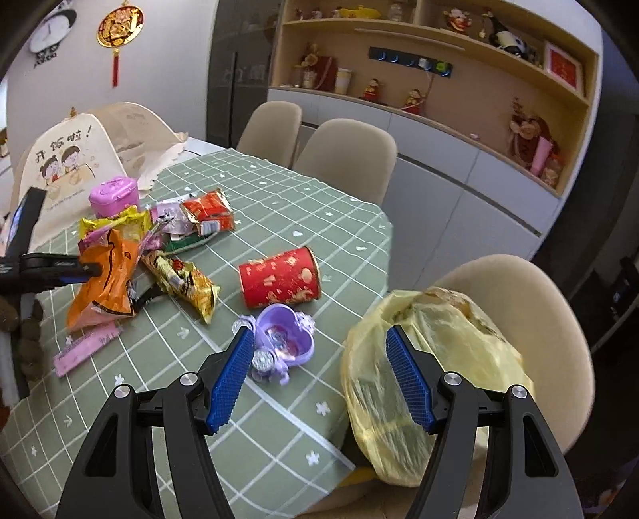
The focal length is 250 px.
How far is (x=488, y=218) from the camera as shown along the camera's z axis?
878 millimetres

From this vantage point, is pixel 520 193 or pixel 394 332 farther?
pixel 520 193

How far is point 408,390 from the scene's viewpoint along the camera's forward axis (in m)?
0.083

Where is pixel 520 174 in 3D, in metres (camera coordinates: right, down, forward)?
(0.815, -0.384, 0.703)

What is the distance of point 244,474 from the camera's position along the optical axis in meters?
0.151

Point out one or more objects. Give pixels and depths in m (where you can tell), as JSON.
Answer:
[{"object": "yellow trash bag", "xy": [466, 349], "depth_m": 0.194}, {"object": "red paper cup", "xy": [280, 278], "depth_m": 0.261}, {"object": "orange bag", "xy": [106, 276]}, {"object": "gold wrapper", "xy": [184, 286], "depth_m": 0.255}, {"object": "purple heart-shaped case", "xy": [284, 339], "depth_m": 0.241}]

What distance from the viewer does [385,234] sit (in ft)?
1.504

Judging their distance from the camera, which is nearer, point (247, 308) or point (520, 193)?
point (247, 308)

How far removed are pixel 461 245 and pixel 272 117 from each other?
44.85 inches

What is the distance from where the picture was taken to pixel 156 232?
0.295 metres

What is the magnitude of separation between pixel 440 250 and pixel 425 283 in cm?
22.3

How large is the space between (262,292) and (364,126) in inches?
32.67

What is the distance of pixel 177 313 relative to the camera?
0.848ft

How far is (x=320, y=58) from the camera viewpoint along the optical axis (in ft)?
3.831

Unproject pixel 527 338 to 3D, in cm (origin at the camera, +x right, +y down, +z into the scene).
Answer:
(30.1, 10.1, 25.4)

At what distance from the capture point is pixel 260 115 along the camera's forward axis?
1.129m

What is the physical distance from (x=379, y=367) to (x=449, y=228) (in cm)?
102.8

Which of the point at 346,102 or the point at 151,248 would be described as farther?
the point at 346,102
